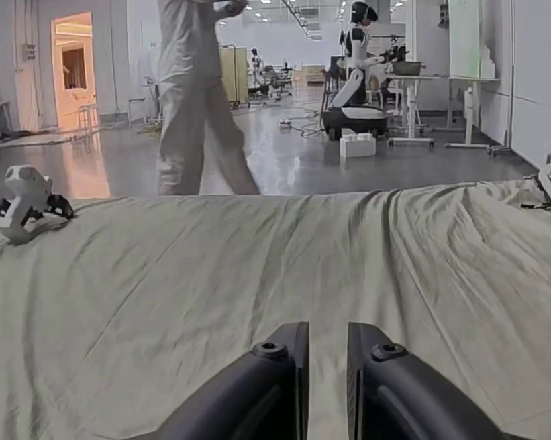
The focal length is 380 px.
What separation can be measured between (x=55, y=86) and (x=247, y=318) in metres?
7.640

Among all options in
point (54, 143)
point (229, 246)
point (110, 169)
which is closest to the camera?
point (229, 246)

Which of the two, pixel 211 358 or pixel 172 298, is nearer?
pixel 211 358

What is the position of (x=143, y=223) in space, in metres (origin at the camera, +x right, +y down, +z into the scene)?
(-0.317, 0.014, 0.894)

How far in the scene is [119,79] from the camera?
636.6cm

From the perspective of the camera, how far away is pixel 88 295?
60.0 centimetres

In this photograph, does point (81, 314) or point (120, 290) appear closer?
point (81, 314)

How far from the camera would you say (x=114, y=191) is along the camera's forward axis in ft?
10.328

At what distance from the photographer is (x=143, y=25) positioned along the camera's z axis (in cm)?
642.5

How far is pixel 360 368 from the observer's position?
85 millimetres

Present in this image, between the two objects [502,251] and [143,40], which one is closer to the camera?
[502,251]

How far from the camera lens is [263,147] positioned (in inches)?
163.60

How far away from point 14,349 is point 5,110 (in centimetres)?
742.6

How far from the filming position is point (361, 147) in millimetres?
3345

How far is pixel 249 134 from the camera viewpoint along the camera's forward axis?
190.51 inches

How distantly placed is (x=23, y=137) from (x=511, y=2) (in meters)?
7.760

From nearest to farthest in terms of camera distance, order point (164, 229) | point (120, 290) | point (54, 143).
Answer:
1. point (120, 290)
2. point (164, 229)
3. point (54, 143)

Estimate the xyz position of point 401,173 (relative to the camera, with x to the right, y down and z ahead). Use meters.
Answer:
(0.990, -0.358, 2.873)

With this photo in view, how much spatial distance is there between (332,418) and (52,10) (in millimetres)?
8266

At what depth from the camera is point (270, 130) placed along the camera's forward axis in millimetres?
4905

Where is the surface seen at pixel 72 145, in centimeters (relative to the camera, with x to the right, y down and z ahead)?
(-305.6, -101.2, 517.9)

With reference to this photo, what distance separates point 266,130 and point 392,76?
1.933 meters

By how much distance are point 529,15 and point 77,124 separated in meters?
7.151
